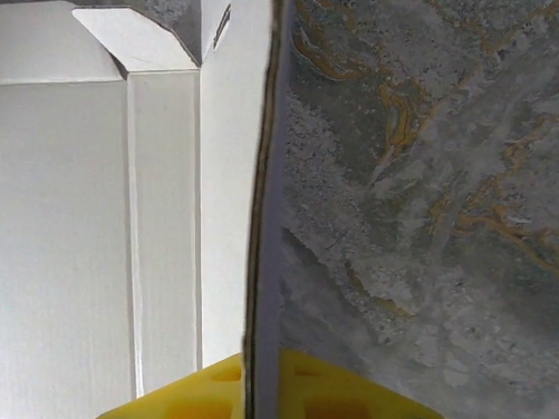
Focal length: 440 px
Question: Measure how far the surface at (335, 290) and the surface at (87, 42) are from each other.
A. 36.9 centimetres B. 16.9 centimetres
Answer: B

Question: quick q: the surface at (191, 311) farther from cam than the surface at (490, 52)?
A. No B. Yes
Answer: B

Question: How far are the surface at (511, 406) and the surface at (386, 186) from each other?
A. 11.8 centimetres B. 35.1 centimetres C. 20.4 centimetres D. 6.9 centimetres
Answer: A

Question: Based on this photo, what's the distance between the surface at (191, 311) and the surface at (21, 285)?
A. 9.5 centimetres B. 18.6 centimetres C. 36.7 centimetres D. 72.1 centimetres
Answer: A

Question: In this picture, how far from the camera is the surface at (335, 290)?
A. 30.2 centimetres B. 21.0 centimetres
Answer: B

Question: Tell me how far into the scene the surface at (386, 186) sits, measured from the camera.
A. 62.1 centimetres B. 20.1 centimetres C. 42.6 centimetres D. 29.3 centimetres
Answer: B

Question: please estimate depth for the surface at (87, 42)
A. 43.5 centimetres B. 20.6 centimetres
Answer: B

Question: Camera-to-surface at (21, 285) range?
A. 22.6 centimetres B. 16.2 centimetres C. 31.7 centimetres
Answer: A

